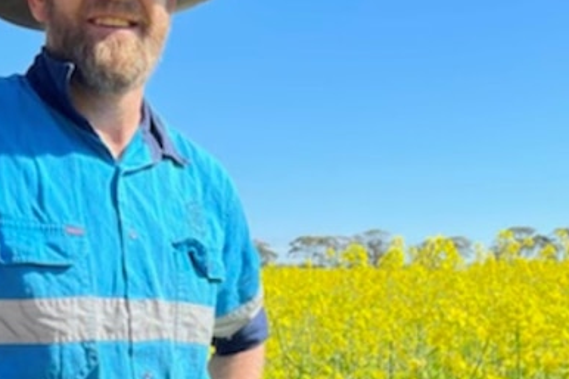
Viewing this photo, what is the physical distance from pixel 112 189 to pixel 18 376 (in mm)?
373

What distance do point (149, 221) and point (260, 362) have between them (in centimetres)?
62

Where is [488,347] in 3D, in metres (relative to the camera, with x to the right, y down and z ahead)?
(0.82, 0.64, 3.53)

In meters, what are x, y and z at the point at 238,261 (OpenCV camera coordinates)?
(-0.10, 0.16, 1.91)

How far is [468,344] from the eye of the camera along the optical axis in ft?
11.6

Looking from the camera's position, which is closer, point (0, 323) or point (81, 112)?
point (0, 323)

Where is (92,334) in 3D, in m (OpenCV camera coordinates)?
(-0.32, 0.24, 1.42)

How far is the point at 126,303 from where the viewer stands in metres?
1.48

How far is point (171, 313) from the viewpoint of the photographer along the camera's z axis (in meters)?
1.56

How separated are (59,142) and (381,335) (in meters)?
3.09

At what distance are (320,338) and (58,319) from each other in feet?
12.9

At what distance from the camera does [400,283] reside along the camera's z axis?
6.38 metres

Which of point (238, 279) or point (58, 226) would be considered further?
point (238, 279)

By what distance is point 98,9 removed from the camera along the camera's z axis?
1.65m

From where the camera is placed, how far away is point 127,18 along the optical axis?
1.67m

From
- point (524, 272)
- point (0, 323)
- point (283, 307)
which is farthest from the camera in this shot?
point (524, 272)

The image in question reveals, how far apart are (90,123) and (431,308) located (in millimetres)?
3771

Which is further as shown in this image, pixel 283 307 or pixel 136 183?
pixel 283 307

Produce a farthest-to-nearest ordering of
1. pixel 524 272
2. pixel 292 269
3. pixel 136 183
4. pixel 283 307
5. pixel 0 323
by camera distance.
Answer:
pixel 292 269, pixel 524 272, pixel 283 307, pixel 136 183, pixel 0 323

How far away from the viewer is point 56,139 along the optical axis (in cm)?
154

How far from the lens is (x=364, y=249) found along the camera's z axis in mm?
7089

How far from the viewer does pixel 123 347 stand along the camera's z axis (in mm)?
1458

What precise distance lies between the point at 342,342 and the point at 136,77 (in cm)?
311
